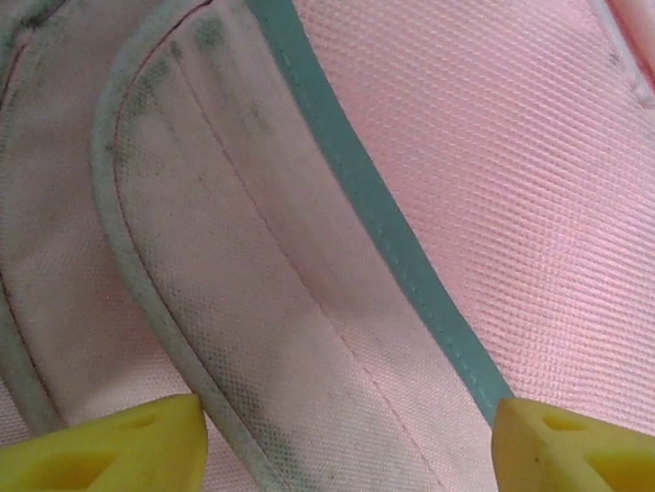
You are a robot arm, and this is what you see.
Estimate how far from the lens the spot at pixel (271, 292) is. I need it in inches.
4.1 inches.
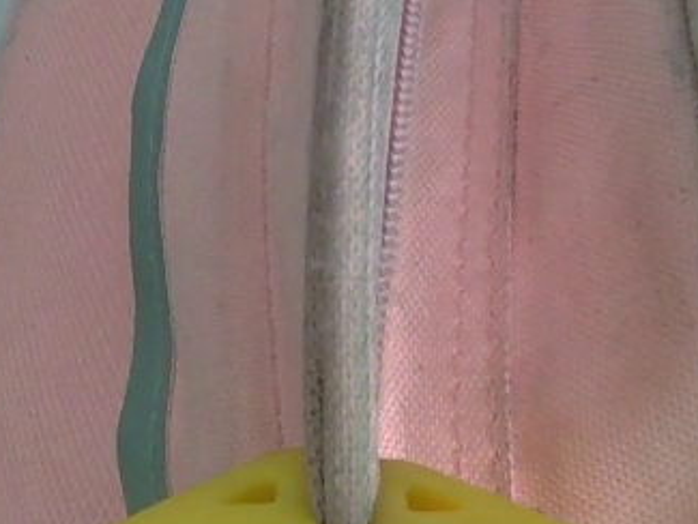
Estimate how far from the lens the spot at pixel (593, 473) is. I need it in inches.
3.9 inches.
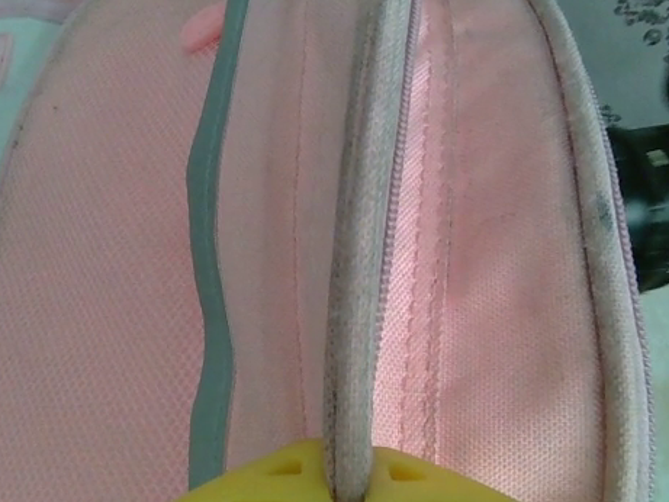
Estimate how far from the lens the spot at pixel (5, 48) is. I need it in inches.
11.5 inches.
